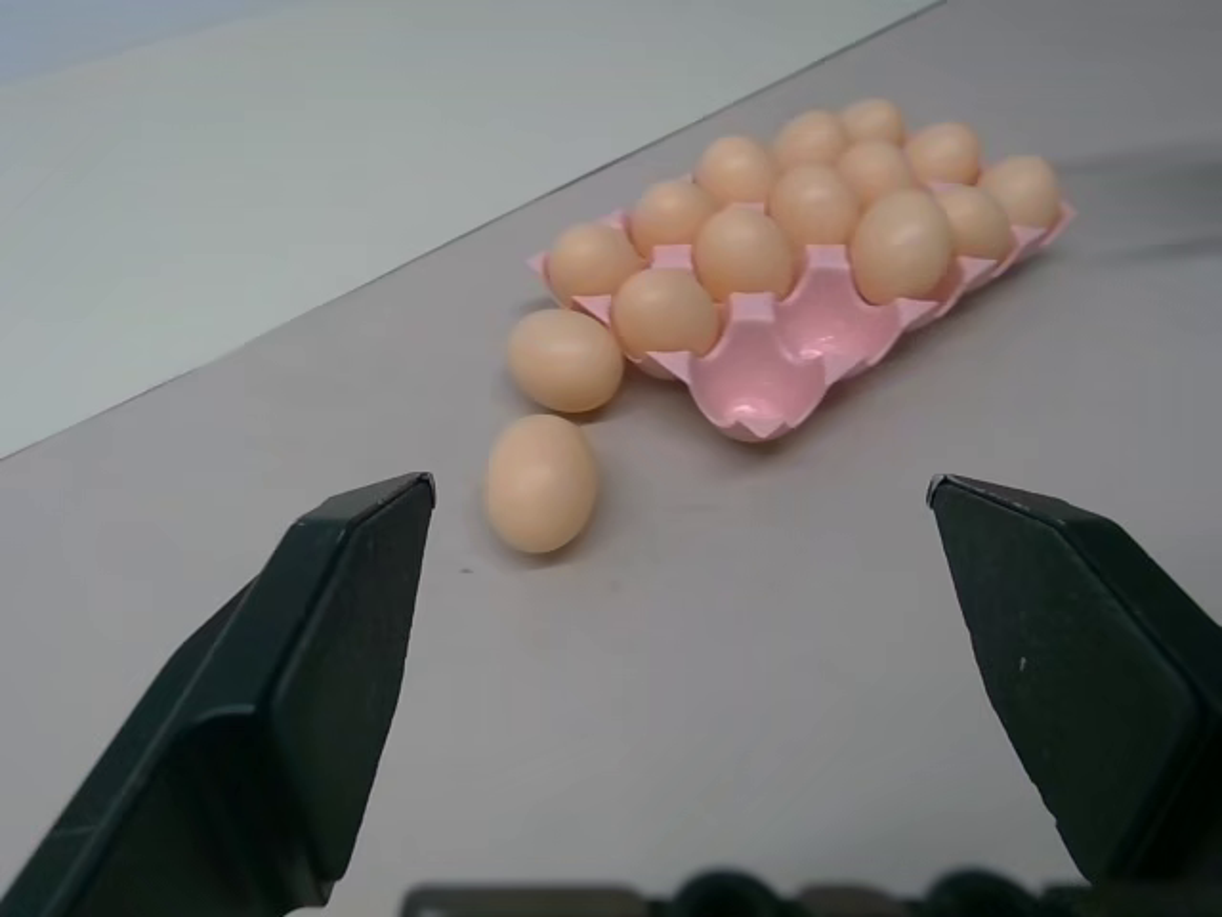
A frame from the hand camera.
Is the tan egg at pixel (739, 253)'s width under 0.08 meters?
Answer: Yes.
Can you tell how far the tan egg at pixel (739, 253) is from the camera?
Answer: 297 millimeters.
